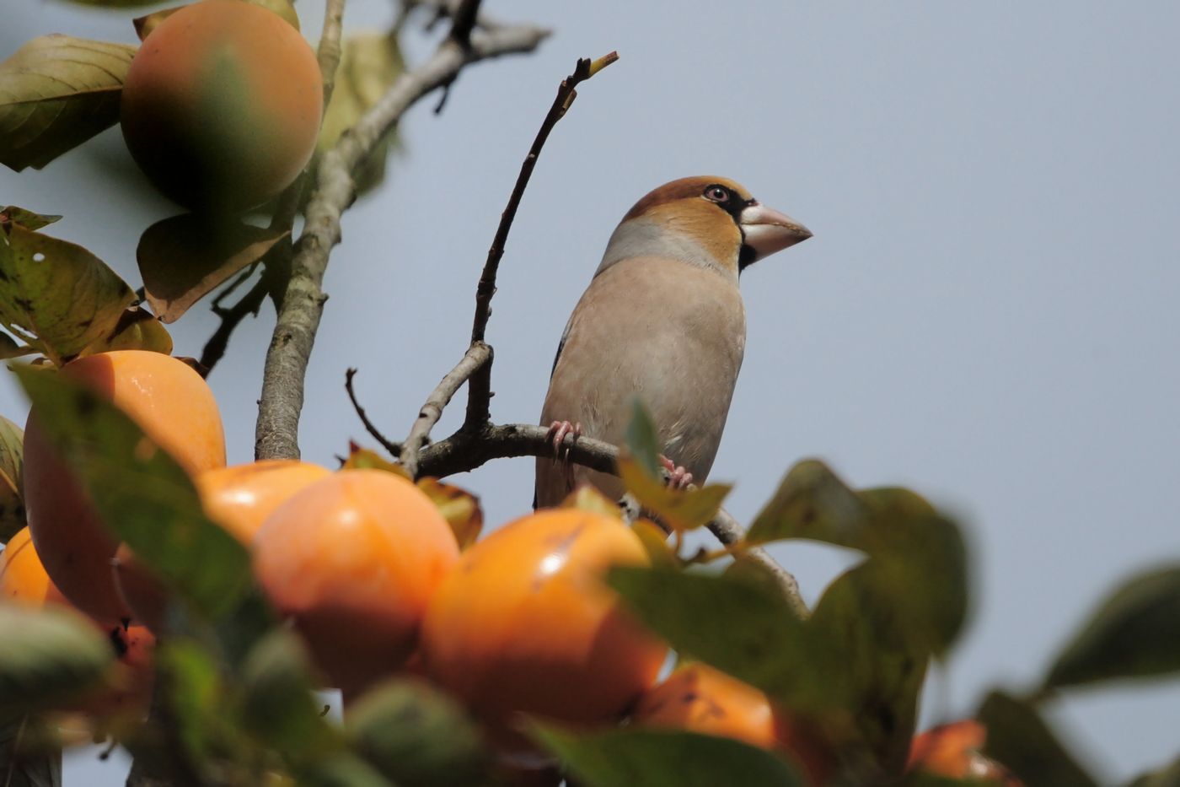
Query: From the camera's point of view, is the persimmon fruit near (62, 492) or the green leaf near (142, 494) farther away?
Options: the green leaf | the persimmon fruit
Result: the persimmon fruit
Query: Depth reading at the spot at (132, 369)?
Options: 97.9 cm | 62.7 cm
Result: 62.7 cm
Query: Camera distance of the persimmon with blemish near (540, 624)?
Options: 5.8 cm | 49.6 cm | 24.2 cm | 11.8 cm
Result: 49.6 cm
Query: If you measured straight from the green leaf near (142, 494) to the persimmon with blemish near (540, 624) with a ruler, what would you get?
Options: 16.8 cm | 11.6 cm
Result: 11.6 cm
